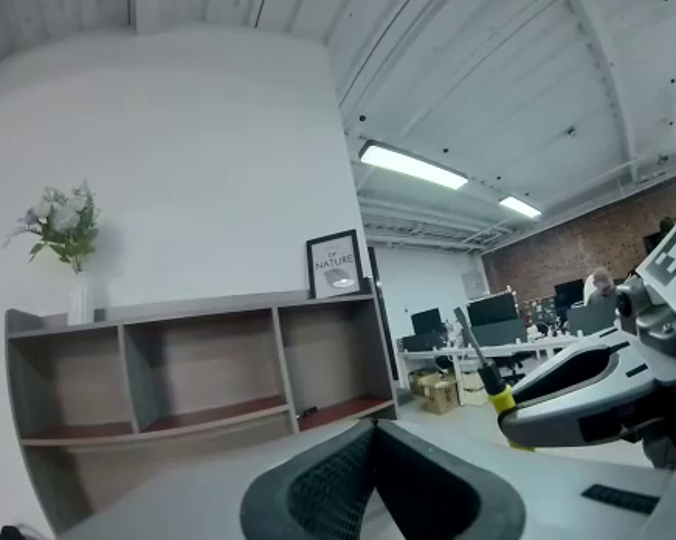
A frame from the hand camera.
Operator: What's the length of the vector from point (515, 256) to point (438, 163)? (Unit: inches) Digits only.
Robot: 152.9
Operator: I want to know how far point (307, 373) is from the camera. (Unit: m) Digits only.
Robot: 0.597
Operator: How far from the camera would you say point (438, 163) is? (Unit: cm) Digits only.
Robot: 191.9
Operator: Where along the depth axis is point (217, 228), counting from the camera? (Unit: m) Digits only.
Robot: 0.632
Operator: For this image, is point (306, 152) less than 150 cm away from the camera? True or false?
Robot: True.
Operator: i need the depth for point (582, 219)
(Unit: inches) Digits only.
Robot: 123.5
